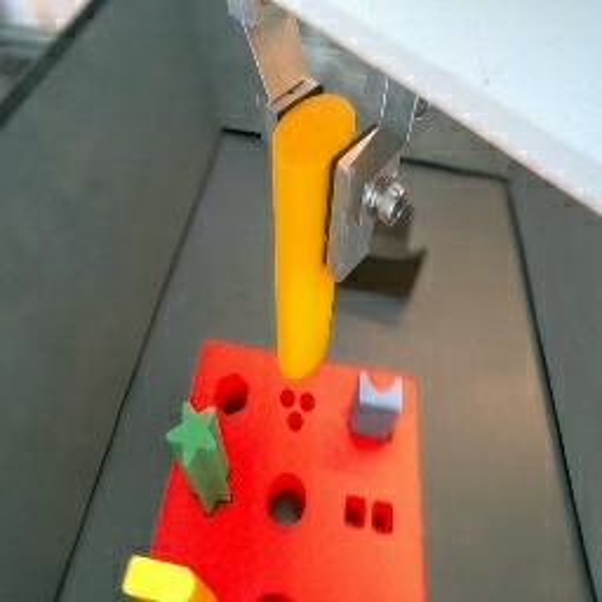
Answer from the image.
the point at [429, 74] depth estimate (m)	0.08
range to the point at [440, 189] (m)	0.61
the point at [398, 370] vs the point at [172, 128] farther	point at [172, 128]
